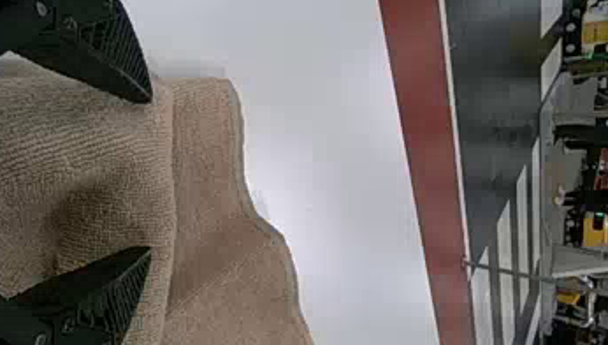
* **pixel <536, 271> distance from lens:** 620 cm
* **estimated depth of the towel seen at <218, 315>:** 27 cm
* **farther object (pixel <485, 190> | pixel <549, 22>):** Pixel <549, 22>
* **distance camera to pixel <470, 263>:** 334 cm
